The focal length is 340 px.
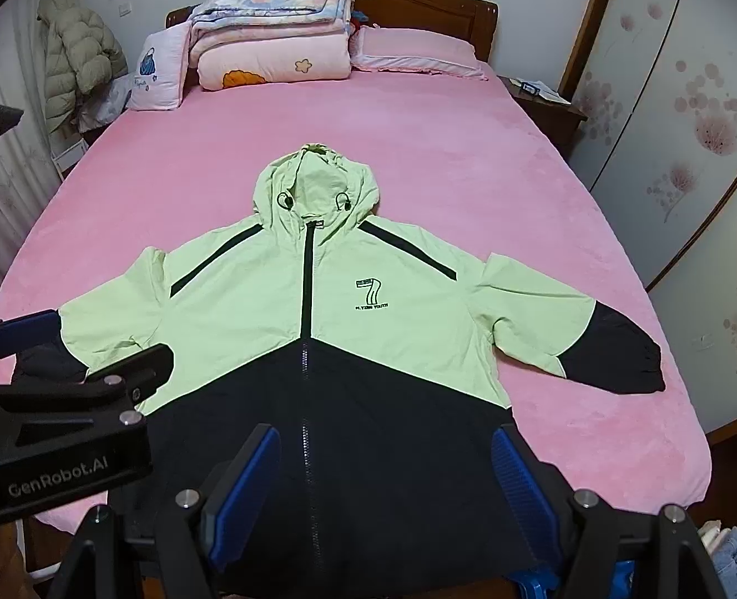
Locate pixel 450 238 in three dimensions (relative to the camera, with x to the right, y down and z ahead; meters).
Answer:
(0.152, -0.117, 0.618)

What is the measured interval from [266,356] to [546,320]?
0.433 meters

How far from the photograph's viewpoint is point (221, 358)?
1.414 feet

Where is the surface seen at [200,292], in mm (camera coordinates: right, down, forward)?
(-268, -17, 495)

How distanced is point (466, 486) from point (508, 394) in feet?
0.482

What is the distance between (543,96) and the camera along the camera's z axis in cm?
140.0

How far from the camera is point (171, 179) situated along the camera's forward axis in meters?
0.720

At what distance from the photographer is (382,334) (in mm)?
476

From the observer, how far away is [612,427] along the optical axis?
15.45 inches

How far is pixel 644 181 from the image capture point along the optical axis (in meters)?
1.122

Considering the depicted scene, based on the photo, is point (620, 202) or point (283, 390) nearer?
point (283, 390)

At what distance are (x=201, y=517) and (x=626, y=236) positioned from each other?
5.966 feet

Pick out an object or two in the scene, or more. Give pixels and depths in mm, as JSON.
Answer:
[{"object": "jacket", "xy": [286, 300], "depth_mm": 502}]

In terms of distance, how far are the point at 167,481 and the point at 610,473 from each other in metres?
0.606

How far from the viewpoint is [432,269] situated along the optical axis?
1.810 feet

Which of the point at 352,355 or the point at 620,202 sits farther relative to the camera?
the point at 620,202

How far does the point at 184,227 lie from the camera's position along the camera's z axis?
613mm

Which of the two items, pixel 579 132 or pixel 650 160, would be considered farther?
pixel 579 132
